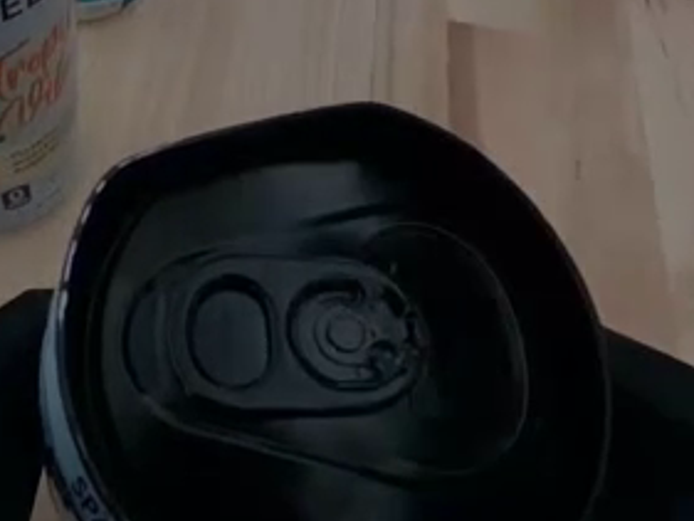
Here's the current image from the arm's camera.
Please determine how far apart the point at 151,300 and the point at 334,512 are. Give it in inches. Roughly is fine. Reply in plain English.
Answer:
Around 1 in.
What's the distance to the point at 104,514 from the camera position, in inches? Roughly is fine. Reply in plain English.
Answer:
It's 3 in away.
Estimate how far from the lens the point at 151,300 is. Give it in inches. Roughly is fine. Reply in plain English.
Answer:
Around 3 in.
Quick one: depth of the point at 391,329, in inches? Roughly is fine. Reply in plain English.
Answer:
About 3 in from the camera.
